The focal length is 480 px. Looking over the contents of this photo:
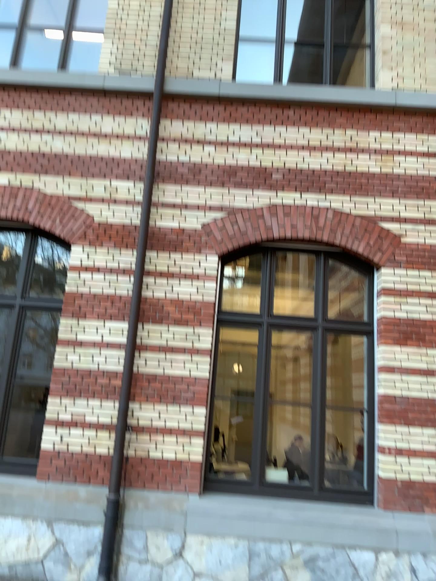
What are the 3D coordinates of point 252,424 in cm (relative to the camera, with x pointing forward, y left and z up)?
(491, -36, -143)

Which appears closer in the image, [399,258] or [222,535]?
[222,535]

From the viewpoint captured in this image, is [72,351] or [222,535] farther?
[72,351]

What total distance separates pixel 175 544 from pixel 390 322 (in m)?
2.94

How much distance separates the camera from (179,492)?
4.50 metres

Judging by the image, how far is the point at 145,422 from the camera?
466cm

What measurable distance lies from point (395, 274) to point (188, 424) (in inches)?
102

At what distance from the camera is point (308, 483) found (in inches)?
184

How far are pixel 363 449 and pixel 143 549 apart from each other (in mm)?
2278

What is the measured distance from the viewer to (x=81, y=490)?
4.46m

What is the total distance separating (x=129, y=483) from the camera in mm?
4480

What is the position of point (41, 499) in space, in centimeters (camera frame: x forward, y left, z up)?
(444, 162, -198)

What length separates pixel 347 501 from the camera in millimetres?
4527

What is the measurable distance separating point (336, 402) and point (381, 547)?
1.34 metres

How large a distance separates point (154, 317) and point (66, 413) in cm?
126

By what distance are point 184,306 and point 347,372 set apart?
182cm

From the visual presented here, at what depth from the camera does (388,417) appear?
4664 mm

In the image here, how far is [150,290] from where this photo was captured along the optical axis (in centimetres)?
495

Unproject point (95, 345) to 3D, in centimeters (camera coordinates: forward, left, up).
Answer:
(483, 122, -61)

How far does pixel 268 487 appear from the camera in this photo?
463cm
